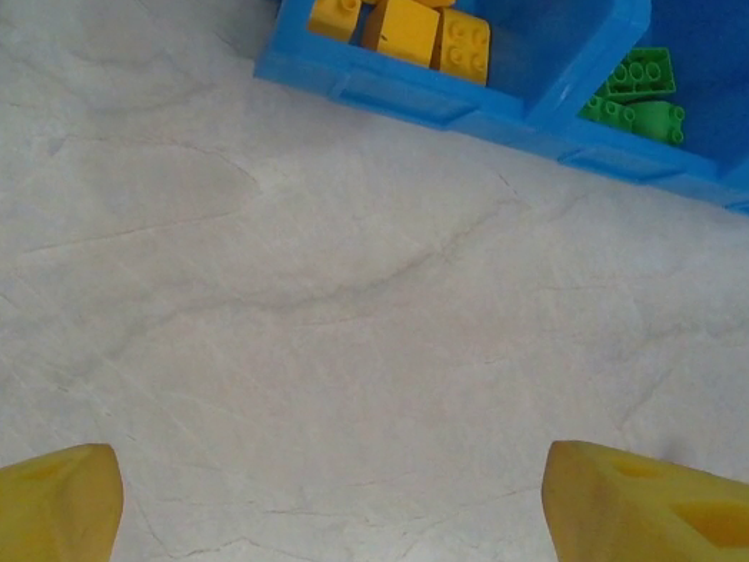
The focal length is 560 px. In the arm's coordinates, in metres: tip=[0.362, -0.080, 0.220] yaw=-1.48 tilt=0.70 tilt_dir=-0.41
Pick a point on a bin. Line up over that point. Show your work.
Bin: at (449, 102)
Spot straight below the gripper: (175, 389)
Gap right in the image ≈ 0.126 m
Gap up in the image ≈ 0.145 m
Image right, in the arm's axes = (cos(yaw), sin(yaw)) = (cos(-1.48), sin(-1.48)) = (0.091, -0.996)
Image up, in the arm's axes = (-sin(yaw), cos(yaw)) = (0.996, 0.091)
Move = gap right × image right + gap up × image up = 0.126 × (0.091, -0.996) + 0.145 × (0.996, 0.091) = (0.156, -0.112) m
Target = tip + move = (0.362, -0.080) + (0.156, -0.112) = (0.518, -0.192) m
Length of the move = √(0.156² + (-0.112)²) = 0.192 m
Lined up to begin with (within 0.02 m)? 0.192 ≥ 0.02, so no
